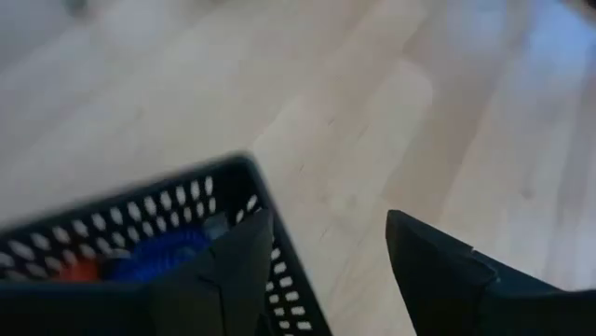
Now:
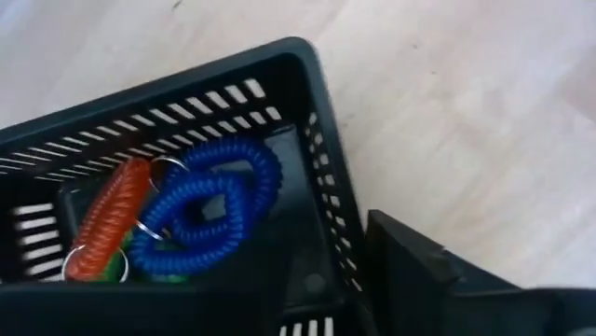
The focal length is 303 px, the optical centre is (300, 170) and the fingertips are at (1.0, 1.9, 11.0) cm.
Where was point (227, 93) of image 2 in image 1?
[189, 187]
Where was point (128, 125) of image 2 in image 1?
[99, 219]
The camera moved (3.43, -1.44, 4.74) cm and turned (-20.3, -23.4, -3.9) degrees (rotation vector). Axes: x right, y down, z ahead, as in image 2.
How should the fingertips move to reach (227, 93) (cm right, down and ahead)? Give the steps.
Same point in image 1: (189, 187)
Lens distortion: small
With the camera's turn undone = (189, 187) rotated by (20.3, 23.4, 3.9) degrees = (319, 74)
Disparity in x = 319 - 227 = 92 px
Pixels from centre = 319 - 300 = 19 px
Depth = (focal length × move right - pixels from centre × move ahead) / disparity = (303 × 3.43 - 19 × 4.74) / 92 = (1039.29 - 90.06) / 92 = 949.23 / 92 = 10.3 cm
Right of the camera = (x - centre x) × depth / focal length = (227 - 300) × 10.3 / 303 = -2.5 cm
Down from the camera = (y - centre y) × depth / focal length = (93 - 170) × 10.3 / 303 = -2.6 cm
Offset = (right, down, depth) - fingertips = (-2.5, -2.6, 10.3) - (1.0, 1.9, 11.0) = (-3.5, -4.5, -0.7) cm
Is that point where the fingertips would close? no
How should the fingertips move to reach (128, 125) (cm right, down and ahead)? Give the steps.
Same point in image 1: (99, 219)
Lens distortion: small
With the camera's turn undone = (99, 219) rotated by (20.3, 23.4, 3.9) degrees = (246, 102)
Disparity in x = 246 - 128 = 118 px
Pixels from centre = 246 - 300 = -54 px
Depth = (focal length × move right - pixels from centre × move ahead) / disparity = (303 × 3.43 - (-54) × 4.74) / 118 = (1039.29 - (-255.96)) / 118 = 1295.25 / 118 = 11.0 cm
Right of the camera = (x - centre x) × depth / focal length = (128 - 300) × 11.0 / 303 = -6.2 cm
Down from the camera = (y - centre y) × depth / focal length = (125 - 170) × 11.0 / 303 = -1.6 cm
Offset = (right, down, depth) - fingertips = (-6.2, -1.6, 11.0) - (1.0, 1.9, 11.0) = (-7.2, -3.5, 0.0) cm
Is that point where the fingertips would close? no
